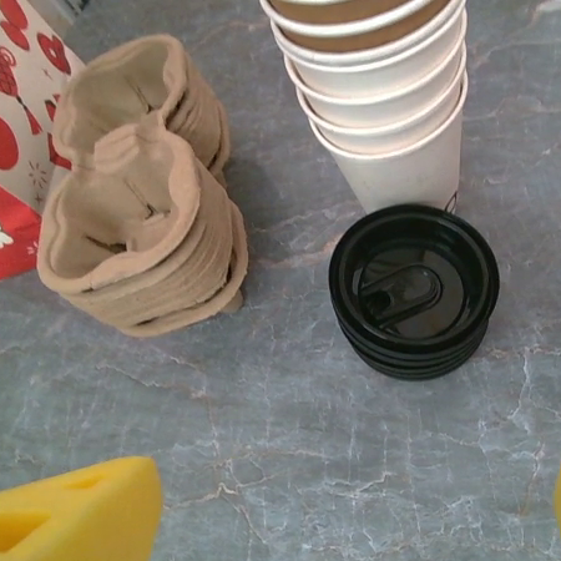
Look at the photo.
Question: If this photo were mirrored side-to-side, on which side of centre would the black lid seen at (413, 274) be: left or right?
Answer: Left.

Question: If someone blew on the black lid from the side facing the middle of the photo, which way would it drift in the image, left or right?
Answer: Right.

